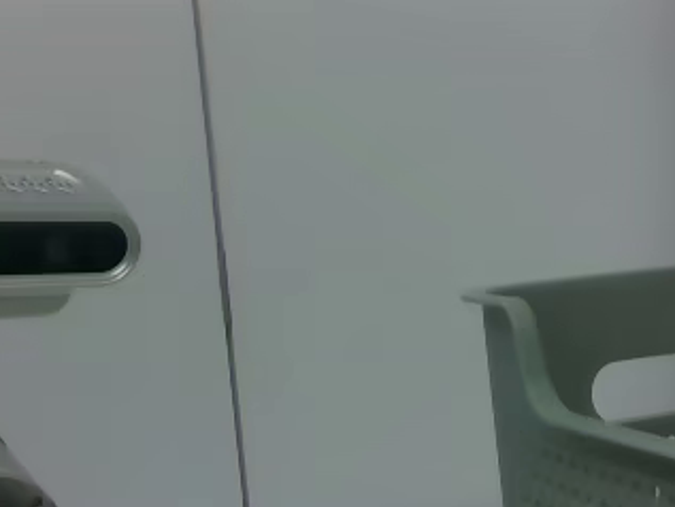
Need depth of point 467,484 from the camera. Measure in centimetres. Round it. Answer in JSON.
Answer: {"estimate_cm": 86}
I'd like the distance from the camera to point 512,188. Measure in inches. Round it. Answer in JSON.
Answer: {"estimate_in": 34}
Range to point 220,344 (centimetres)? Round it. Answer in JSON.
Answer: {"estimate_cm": 80}
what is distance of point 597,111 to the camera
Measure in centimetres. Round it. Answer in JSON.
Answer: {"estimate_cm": 87}
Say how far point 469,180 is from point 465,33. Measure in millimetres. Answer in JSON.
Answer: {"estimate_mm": 94}
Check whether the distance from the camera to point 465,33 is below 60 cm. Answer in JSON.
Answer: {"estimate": false}
